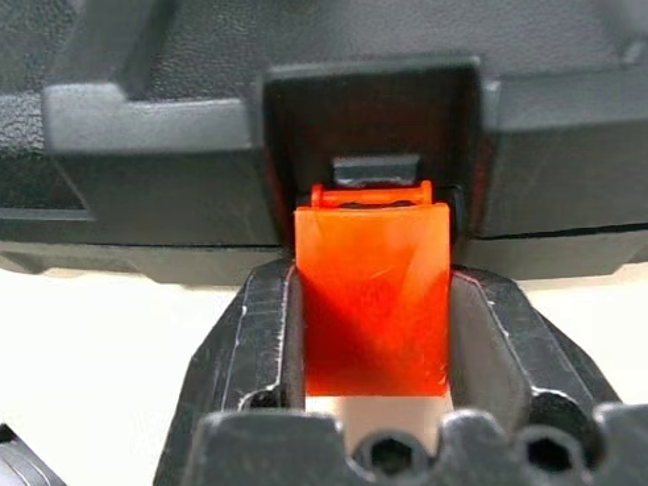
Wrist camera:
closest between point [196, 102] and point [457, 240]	Point [196, 102].
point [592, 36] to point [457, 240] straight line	1.6 inches.
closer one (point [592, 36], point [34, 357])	Point [592, 36].
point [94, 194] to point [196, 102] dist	1.0 inches.
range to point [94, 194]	3.3 inches.
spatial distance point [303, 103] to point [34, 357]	4.0 inches.
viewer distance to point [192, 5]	3.6 inches.
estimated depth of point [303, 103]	3.2 inches.
